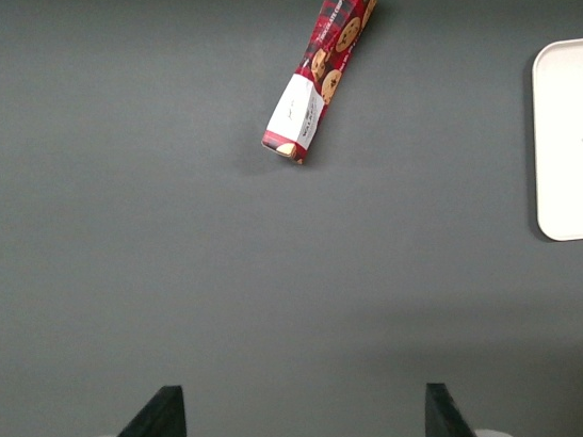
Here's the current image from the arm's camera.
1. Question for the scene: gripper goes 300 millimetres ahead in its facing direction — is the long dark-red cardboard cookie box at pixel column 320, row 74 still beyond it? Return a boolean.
true
